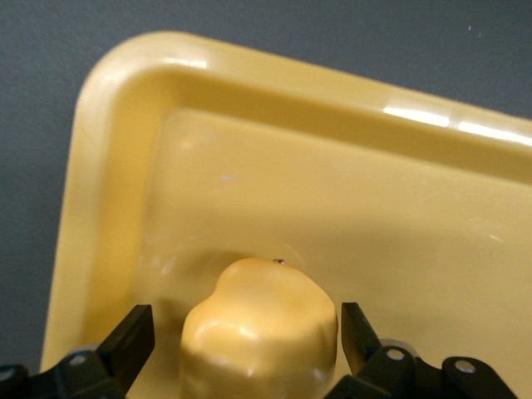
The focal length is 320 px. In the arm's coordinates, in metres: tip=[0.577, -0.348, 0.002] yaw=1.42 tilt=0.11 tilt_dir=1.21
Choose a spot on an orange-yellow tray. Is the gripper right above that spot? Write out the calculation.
Orange-yellow tray: at (219, 154)
Where the gripper would land: (248, 324)
Gap right in the picture ≈ -0.011 m
Gap up in the picture ≈ 0.087 m
Picture right, in the arm's axes = (cos(yaw), sin(yaw)) = (cos(1.42), sin(1.42)) = (0.150, 0.989)
Picture up, in the arm's axes = (-sin(yaw), cos(yaw)) = (-0.989, 0.150)
Move = gap right × picture right + gap up × picture up = -0.011 × (0.150, 0.989) + 0.087 × (-0.989, 0.150) = (-0.088, 0.002) m
Target = tip + move = (0.577, -0.348) + (-0.088, 0.002) = (0.489, -0.346) m
Length of the move = √((-0.088)² + 0.002²) = 0.088 m
Lined up (within 0.02 m)? 0.088 ≥ 0.02, so no
